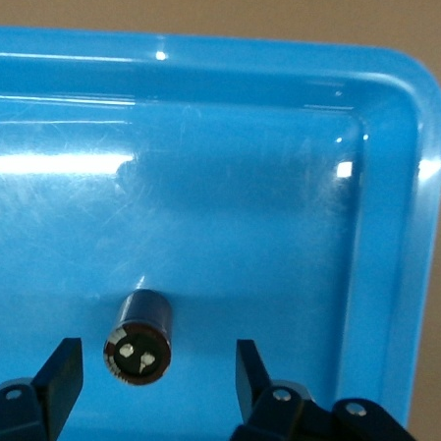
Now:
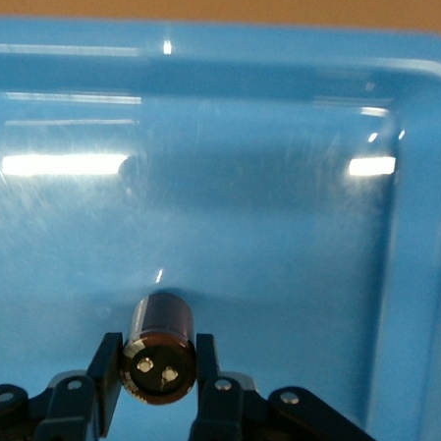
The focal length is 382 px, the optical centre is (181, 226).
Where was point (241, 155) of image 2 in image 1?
[220, 155]
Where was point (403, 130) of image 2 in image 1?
[364, 134]
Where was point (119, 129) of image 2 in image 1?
[109, 129]
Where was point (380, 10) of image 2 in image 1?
[347, 26]
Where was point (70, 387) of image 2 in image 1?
on the gripper
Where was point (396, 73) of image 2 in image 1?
[357, 84]
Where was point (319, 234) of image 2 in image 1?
[291, 228]
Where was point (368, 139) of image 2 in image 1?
[335, 143]
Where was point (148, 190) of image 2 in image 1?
[136, 186]
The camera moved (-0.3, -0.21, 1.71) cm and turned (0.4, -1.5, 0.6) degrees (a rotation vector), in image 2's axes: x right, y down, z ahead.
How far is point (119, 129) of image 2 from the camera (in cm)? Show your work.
Match in image 1: (109, 129)
Lens distortion: small
Without the rotation = (109, 129) rotated by (-0.4, 1.5, -0.6) degrees = (118, 133)
Disparity in y = 133 - 129 = 4 px, too small to triangulate
Depth: about 18.3 cm
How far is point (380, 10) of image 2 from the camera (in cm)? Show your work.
Match in image 1: (347, 26)
Lens distortion: small
Without the rotation = (347, 26) rotated by (-0.4, 1.5, -0.6) degrees = (356, 25)
Disparity in x = 356 - 380 = -24 px
Pixels from centre = 356 - 181 = 175 px
Depth = (focal length * move right - pixels from centre * move ahead) / disparity = (382 * (-0.3) - 175 * 1.71) / (-24) = (-114.6 - 299.25) / (-24) = -413.85 / (-24) = 17.2 cm
